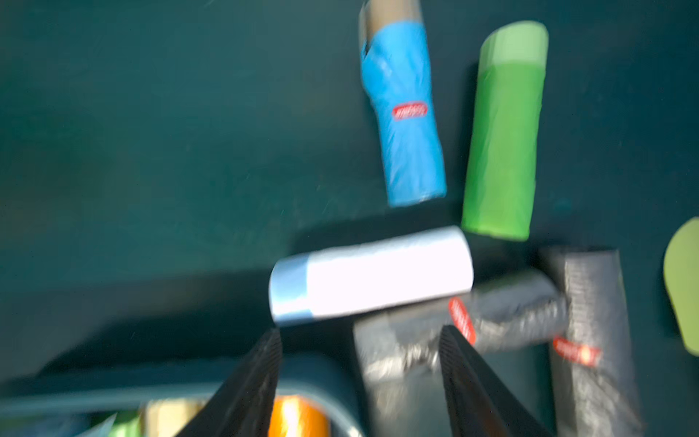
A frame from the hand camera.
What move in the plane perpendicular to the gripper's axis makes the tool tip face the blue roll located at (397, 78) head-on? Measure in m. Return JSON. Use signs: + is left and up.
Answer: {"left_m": -0.030, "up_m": 0.088}
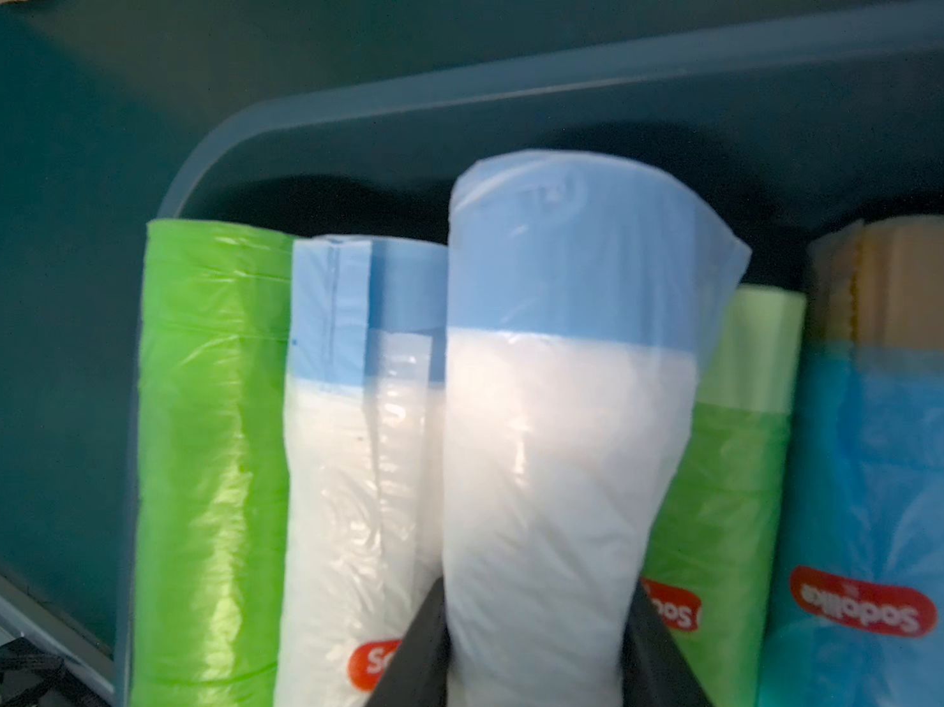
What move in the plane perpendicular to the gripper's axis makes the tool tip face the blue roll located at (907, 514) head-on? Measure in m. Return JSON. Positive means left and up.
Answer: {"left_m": -0.074, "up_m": 0.025}
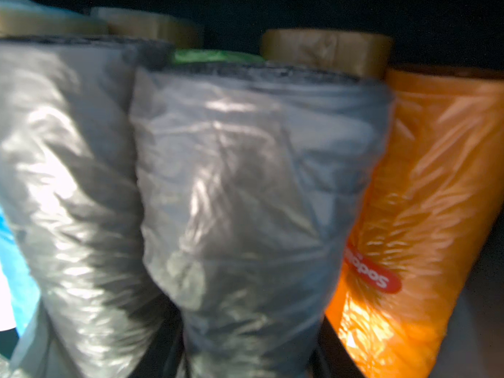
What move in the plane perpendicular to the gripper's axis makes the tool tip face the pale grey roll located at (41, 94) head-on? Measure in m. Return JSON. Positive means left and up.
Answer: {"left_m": 0.043, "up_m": 0.078}
